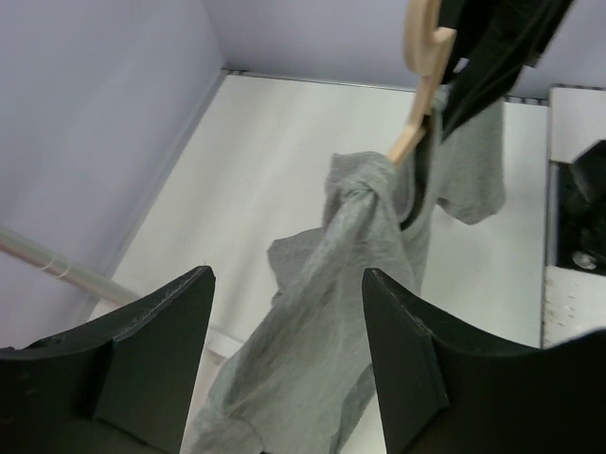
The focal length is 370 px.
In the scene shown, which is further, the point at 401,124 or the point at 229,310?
the point at 401,124

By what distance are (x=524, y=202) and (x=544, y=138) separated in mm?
149

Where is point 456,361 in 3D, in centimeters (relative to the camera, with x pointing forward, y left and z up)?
(6.1, -2.6, -2.1)

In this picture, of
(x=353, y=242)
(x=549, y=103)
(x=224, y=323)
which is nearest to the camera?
(x=353, y=242)

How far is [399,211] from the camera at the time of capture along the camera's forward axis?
0.740ft

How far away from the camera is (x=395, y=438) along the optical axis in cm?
10.0

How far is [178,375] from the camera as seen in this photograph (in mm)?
111

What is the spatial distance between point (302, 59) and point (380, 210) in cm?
77.1

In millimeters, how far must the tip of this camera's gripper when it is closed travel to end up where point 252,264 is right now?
499

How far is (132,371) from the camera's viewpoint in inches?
3.20

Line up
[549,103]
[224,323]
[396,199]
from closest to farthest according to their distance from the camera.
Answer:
[396,199]
[224,323]
[549,103]

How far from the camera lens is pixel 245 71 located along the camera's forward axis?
3.021 ft

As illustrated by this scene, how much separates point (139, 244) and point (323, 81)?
0.529 metres

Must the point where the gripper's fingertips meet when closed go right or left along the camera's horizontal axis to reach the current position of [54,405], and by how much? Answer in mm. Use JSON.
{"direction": "left", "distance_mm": 33}

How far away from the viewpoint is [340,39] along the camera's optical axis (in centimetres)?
77.3

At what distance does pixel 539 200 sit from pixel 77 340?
699 millimetres

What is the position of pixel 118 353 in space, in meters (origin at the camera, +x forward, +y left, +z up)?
(0.075, 0.037, -0.025)

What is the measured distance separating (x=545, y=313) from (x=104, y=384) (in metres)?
0.608

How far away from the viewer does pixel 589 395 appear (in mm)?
37

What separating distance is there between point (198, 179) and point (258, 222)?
177mm

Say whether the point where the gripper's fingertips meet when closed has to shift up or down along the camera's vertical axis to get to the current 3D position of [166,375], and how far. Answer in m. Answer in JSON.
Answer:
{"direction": "down", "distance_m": 0.022}

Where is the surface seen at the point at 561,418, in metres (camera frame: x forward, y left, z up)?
(0.042, -0.030, -0.021)

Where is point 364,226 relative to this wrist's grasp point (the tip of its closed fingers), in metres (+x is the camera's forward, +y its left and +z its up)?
(0.032, -0.037, 0.020)

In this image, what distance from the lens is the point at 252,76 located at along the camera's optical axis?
892 millimetres

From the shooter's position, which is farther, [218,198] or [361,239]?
[218,198]

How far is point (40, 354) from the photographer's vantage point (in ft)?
0.207
